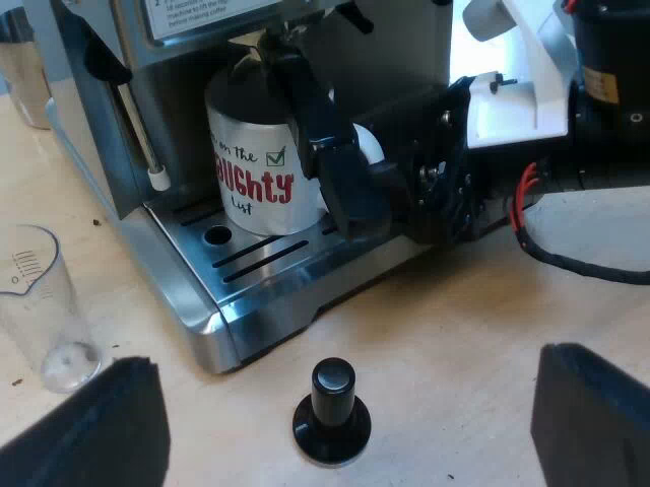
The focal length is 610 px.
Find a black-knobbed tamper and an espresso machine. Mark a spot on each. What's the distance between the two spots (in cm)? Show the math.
Black-knobbed tamper: pixel (331, 411), depth ≈ 35.5 cm
Espresso machine: pixel (91, 122), depth ≈ 39.3 cm
Offset across the image ≈ 23.1 cm
Depth offset = 39.3 - 35.5 = 3.8 cm
Distance = sqrt(offset across the image^2 + depth offset^2) = sqrt(23.1^2 + 3.8^2) = 23.4 cm
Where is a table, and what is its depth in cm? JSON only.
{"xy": [457, 335], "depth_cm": 44.6}
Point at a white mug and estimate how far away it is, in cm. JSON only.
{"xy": [254, 172], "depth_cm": 38.6}
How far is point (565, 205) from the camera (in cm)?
54.3
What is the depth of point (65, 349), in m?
0.384
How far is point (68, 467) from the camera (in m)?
0.081
